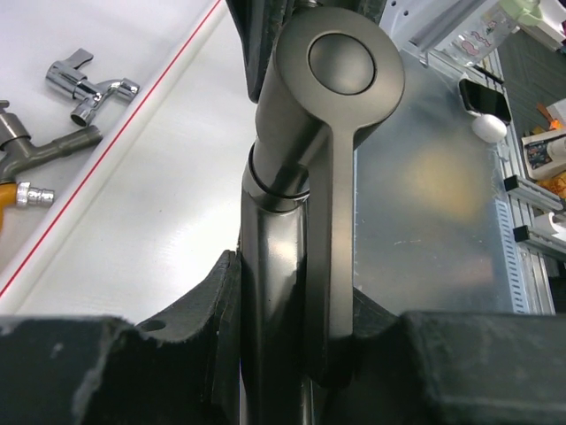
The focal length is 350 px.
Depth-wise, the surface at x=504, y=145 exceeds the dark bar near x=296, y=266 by 68.0 centimeters.
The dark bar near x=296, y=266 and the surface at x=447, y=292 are 50.1 centimeters apart.
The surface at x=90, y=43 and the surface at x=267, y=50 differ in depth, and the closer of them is the surface at x=267, y=50.
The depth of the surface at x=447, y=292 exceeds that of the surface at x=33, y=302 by 24.0 centimeters.
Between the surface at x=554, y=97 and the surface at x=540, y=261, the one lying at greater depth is the surface at x=554, y=97.
